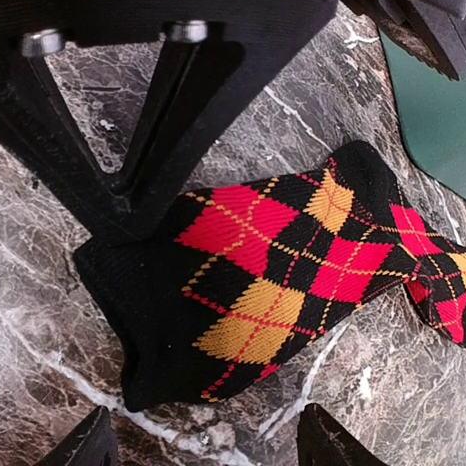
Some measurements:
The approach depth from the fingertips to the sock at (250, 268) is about 39 millimetres.
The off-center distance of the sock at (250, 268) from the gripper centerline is 15 millimetres right.
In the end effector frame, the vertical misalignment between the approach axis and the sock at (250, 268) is 22 millimetres up.
